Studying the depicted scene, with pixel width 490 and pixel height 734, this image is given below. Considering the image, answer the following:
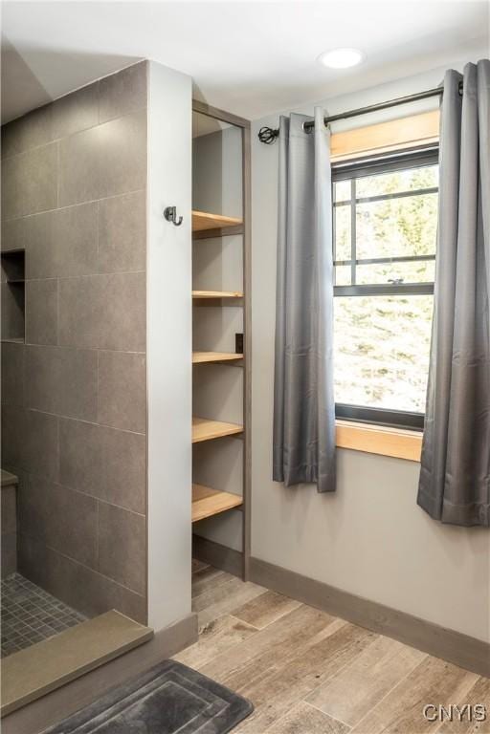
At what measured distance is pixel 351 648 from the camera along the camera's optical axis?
258cm

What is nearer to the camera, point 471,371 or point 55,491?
point 471,371

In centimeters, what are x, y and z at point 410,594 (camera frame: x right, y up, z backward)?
(71, -99, -260)

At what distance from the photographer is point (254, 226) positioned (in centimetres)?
311

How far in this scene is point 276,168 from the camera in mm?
2979

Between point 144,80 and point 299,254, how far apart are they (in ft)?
3.23

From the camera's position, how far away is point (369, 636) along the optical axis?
2.67 meters

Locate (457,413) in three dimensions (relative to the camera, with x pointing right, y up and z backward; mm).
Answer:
(807, -176, -2277)

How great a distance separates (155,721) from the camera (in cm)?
210

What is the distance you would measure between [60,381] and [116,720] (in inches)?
57.2

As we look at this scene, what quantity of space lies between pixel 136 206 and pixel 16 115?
108 cm

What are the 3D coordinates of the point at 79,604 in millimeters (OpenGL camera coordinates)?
(-771, -1111, -2809)

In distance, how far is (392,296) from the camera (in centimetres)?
267

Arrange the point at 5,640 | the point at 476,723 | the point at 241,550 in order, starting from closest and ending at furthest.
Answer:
1. the point at 476,723
2. the point at 5,640
3. the point at 241,550

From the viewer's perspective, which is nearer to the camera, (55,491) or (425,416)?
(425,416)

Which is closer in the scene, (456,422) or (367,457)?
(456,422)

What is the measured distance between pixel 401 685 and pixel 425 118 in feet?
7.39

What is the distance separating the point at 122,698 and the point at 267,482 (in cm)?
124

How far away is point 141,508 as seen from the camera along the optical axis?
2.47 m

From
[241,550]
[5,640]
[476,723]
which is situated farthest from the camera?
[241,550]

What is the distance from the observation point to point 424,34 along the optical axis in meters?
2.14

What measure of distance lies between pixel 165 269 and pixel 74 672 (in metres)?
1.55

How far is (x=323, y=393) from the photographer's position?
2705mm
